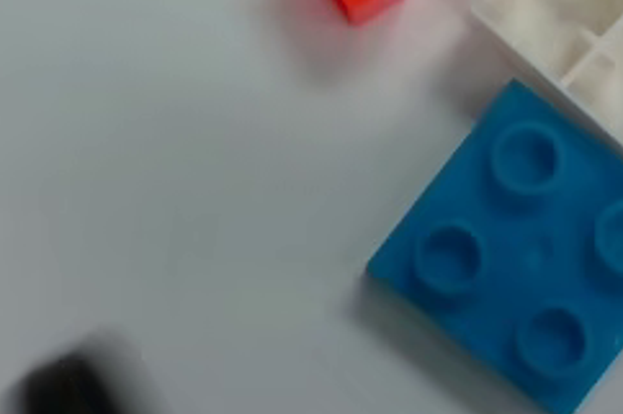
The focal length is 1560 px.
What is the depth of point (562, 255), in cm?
19.6
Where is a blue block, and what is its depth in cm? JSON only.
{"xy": [541, 245], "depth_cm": 19.6}
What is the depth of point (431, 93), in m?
0.21
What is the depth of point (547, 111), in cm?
20.0
